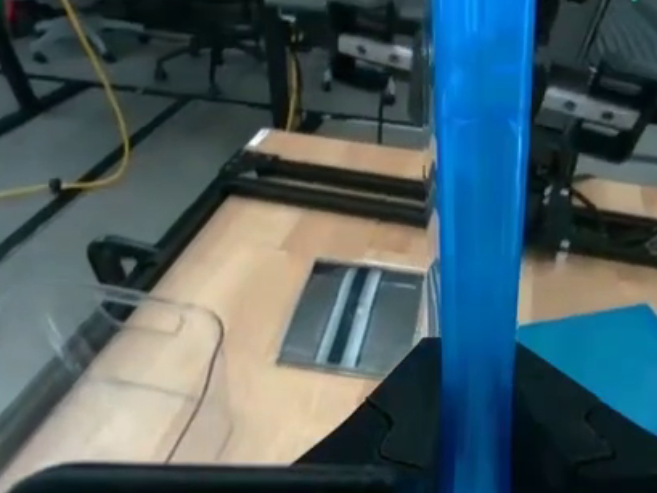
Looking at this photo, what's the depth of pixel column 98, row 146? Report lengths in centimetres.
247.6 cm.
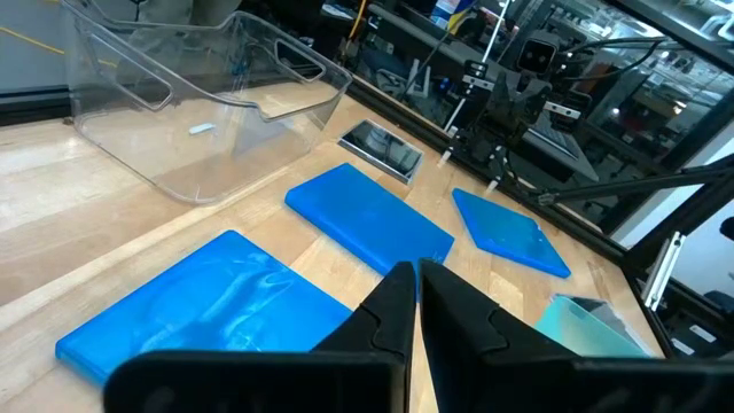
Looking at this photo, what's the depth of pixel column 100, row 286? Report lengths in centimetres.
23.3 cm.
